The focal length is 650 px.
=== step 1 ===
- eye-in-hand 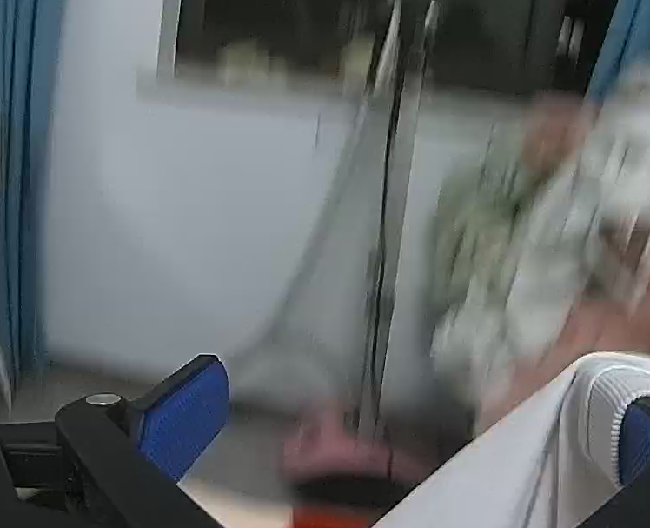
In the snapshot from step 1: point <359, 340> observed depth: 150 cm
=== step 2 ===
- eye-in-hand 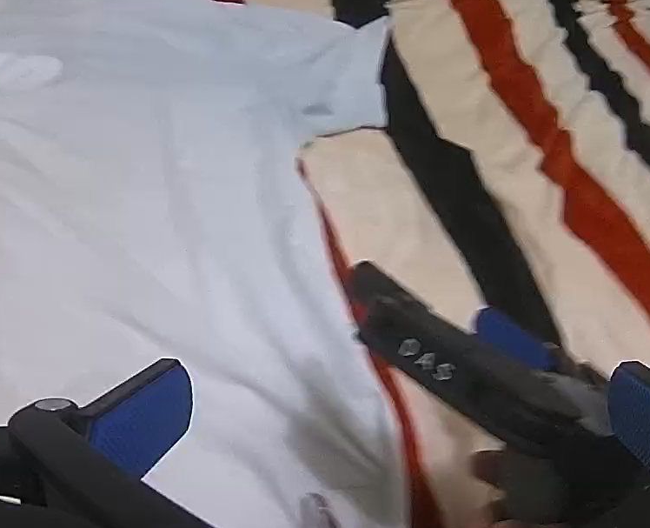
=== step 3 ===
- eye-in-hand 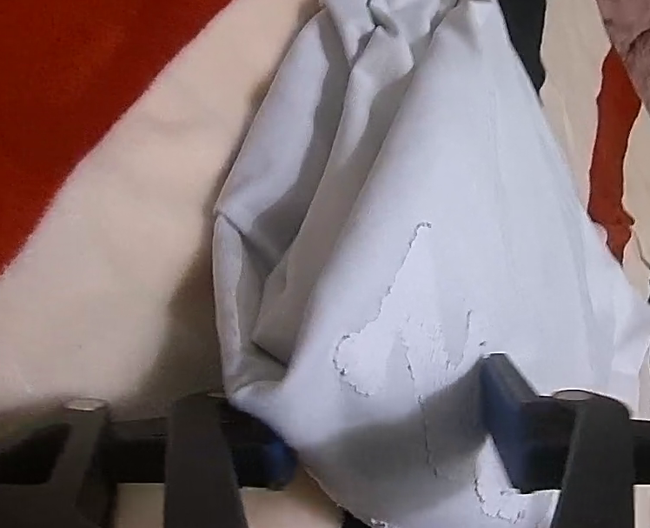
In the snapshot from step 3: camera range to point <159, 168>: 14 cm
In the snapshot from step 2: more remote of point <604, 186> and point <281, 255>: Point <604, 186>
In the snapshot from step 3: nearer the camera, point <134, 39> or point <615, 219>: Point <134, 39>
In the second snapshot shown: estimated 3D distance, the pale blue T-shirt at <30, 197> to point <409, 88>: 44 cm
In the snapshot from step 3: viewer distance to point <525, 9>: 43 cm
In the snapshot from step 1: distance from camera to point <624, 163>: 85 cm
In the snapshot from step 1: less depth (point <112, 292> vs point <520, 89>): Point <520, 89>
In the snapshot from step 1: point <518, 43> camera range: 140 cm
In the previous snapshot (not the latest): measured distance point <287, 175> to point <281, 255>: 9 cm
